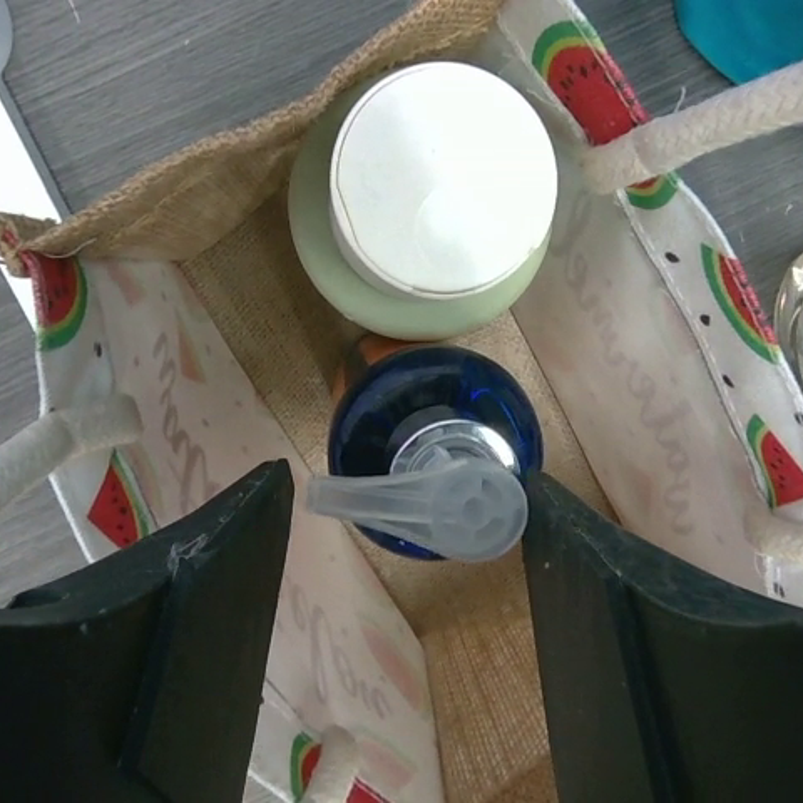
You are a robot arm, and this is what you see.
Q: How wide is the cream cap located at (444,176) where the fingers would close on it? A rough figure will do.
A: approximately 2 in
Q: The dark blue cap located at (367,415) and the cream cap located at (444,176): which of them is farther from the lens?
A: the dark blue cap
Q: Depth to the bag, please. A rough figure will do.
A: approximately 5 in
